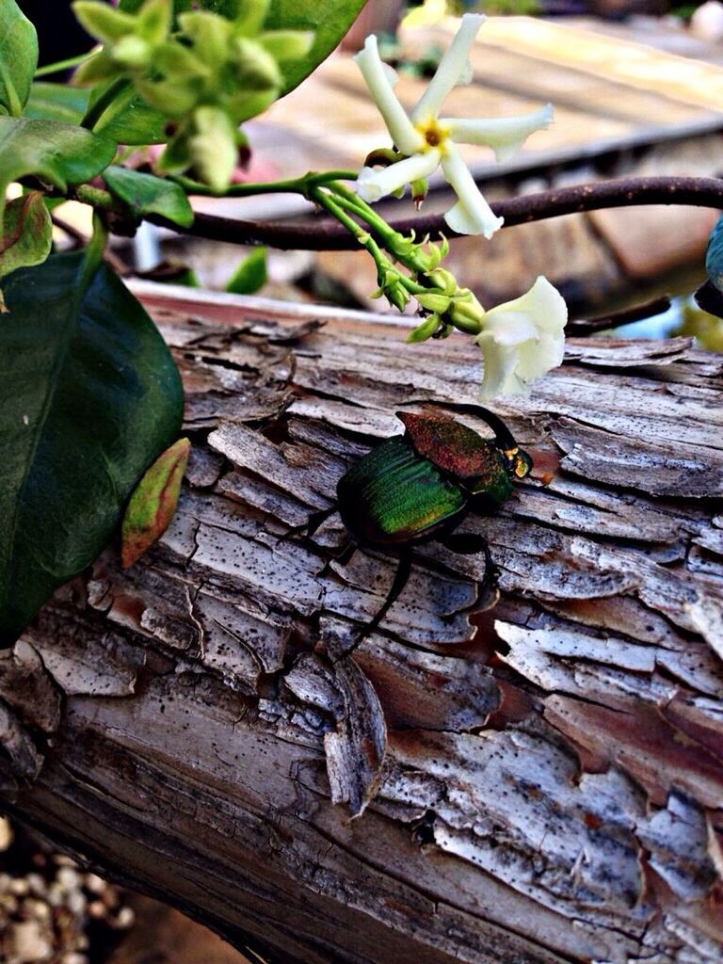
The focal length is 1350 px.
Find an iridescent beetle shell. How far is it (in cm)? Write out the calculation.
Position in the image: (426, 480)
Opposite edges: (342, 513), (517, 447)
Span in the image = √((517 − 342)² + (513 − 447)²) = 187 px
True span ≈ 2.1 cm
Depth = focal length × true span / span in the image = 1350 × 2.1 / 187 = 15.2 cm
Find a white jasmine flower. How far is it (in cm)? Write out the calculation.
Position in the image: (441, 133)
Opposite edges: (375, 37), (485, 235)
Span in the image = √((485 − 375)² + (235 − 37)²) = 227 px
True span ≈ 2.3 cm
Depth = focal length × true span / span in the image = 1350 × 2.3 / 227 = 13.7 cm
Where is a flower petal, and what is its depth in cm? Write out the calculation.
Position in the image: (387, 98)
Opposite edges: (364, 41), (412, 153)
Span in the image = √((412 − 364)² + (153 − 41)²) = 122 px
True span ≈ 1.2 cm
Depth = focal length × true span / span in the image = 1350 × 1.2 / 122 = 13.3 cm
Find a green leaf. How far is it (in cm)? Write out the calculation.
Position in the image: (153, 503)
Opposite edges: (123, 568), (184, 439)
Span in the image = √((184 − 123)² + (568 − 439)²) = 143 px
True span ≈ 1.7 cm
Depth = focal length × true span / span in the image = 1350 × 1.7 / 143 = 16.0 cm
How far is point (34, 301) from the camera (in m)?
0.163
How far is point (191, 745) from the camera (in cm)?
15.0
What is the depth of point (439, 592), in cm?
14.8
